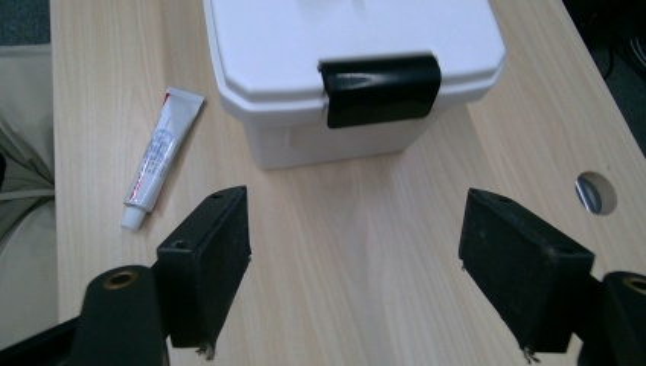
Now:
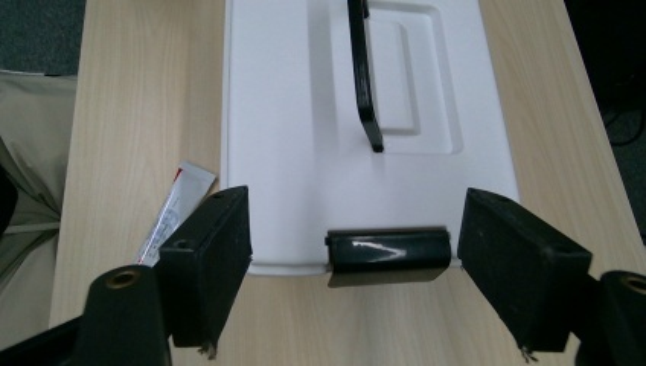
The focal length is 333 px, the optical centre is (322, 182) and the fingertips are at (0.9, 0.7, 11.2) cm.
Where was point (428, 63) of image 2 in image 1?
out of view
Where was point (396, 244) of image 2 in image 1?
[387, 69]
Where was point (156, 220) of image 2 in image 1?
[150, 140]
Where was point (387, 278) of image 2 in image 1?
[383, 112]
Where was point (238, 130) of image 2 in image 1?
out of view
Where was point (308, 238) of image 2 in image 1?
[302, 67]
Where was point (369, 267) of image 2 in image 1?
[364, 99]
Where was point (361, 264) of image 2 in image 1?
[356, 91]
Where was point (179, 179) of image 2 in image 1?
[167, 102]
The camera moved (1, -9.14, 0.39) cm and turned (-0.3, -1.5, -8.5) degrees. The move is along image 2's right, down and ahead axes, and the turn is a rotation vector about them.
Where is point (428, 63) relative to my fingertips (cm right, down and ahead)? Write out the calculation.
Same point in image 1: out of view, so can't triangulate
Estimated depth ≈ 22.5 cm
Right of the camera = (x - centre x) · depth / focal length = (428 - 322) · 22.5 / 333 = 7.2 cm
Down from the camera = (y - centre y) · depth / focal length = (63 - 182) · 22.5 / 333 = -8.0 cm
Offset = (right, down, depth) - fingertips = (7.2, -8.0, 22.5) - (0.9, 0.7, 11.2) = (6.3, -8.7, 11.3) cm
If I closed now, would that point be between the fingertips? no
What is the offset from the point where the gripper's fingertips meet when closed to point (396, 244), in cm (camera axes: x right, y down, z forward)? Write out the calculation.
Same point in image 1: (387, 69)
Lens distortion: small
Corrected for the turn = (387, 69) rotated by (0.3, 1.5, 8.5) degrees = (412, 78)
Parallax in y = 78 - 244 = -166 px
Pixels from centre = 78 - 182 = -104 px
Depth = (focal length · move down - pixels from centre · move ahead) / parallax = (333 · (-9.14) - (-104) · 0.39) / (-166) = (-3043.62 - (-40.56)) / (-166) = -3003.06 / (-166) = 18.1 cm
Right of the camera = (x - centre x) · depth / focal length = (396 - 322) · 18.1 / 333 = 4.0 cm
Down from the camera = (y - centre y) · depth / focal length = (244 - 182) · 18.1 / 333 = 3.4 cm
Offset = (right, down, depth) - fingertips = (4.0, 3.4, 18.1) - (0.9, 0.7, 11.2) = (3.1, 2.7, 6.9) cm
If I closed now, would that point be between the fingertips? no
